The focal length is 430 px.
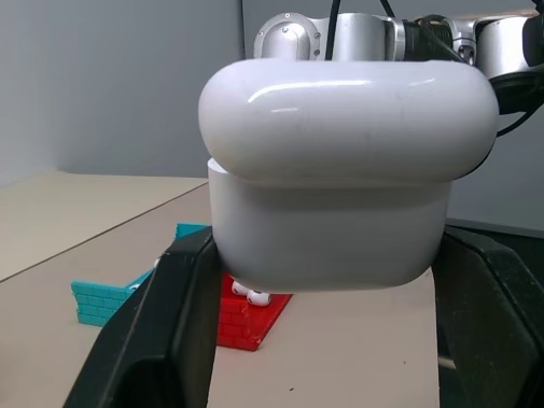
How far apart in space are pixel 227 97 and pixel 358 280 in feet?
0.147

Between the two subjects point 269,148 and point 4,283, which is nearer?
point 269,148

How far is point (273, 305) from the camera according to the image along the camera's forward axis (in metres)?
0.314

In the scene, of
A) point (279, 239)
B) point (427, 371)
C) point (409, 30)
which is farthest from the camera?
point (409, 30)

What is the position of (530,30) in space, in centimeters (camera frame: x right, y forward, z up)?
(20.6, 33.5, 13.9)

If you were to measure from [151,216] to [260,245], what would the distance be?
1.678 feet

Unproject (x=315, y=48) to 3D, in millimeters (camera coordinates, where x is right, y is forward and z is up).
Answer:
(33, 332, 120)

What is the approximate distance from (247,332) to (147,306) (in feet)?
0.680

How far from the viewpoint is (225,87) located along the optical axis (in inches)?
2.68

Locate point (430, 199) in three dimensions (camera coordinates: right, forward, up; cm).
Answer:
(3.0, 7.9, 0.1)

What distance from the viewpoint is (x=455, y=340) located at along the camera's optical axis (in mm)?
77

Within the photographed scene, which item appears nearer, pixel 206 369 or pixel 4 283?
pixel 206 369

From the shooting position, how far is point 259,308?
30.9cm

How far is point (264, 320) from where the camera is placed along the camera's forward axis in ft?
0.961

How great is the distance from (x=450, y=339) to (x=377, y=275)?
0.060 feet

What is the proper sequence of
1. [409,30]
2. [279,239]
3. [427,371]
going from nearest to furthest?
[279,239] → [427,371] → [409,30]

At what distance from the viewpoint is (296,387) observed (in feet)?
0.754

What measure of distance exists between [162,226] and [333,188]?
0.479 metres

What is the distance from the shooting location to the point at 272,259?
0.084 meters

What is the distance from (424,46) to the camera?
33.7 cm

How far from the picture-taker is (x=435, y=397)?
0.215 meters

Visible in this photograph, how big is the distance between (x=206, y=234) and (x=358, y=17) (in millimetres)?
289

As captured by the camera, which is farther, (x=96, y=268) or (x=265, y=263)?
(x=96, y=268)
